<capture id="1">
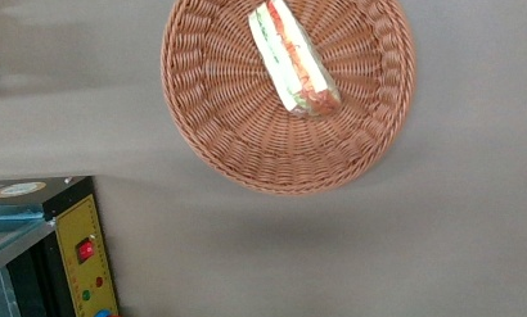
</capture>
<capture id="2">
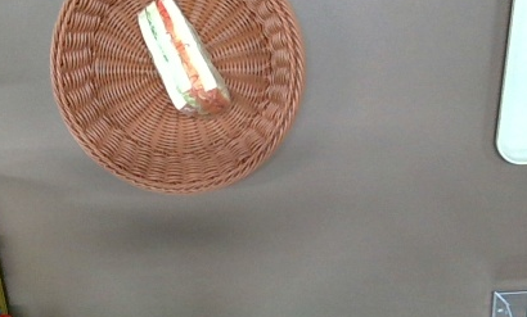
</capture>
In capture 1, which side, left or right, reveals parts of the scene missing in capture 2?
left
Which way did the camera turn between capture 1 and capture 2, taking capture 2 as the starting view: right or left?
left
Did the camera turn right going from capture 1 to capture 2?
yes
